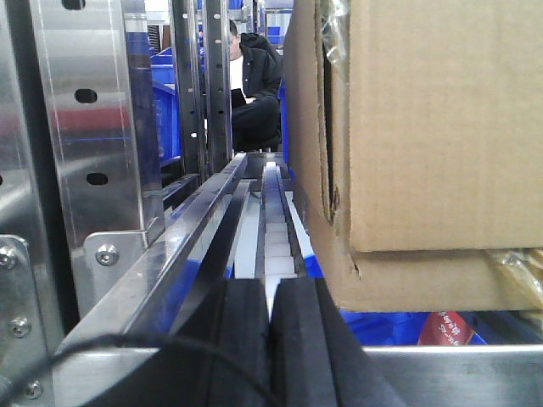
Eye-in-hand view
- the spot at pixel (354,16) ↔ the spot at pixel (260,337) distance (m): 0.170
- the spot at pixel (405,57) camera depth (m): 0.204
- depth at the spot at pixel (511,232) (m): 0.226
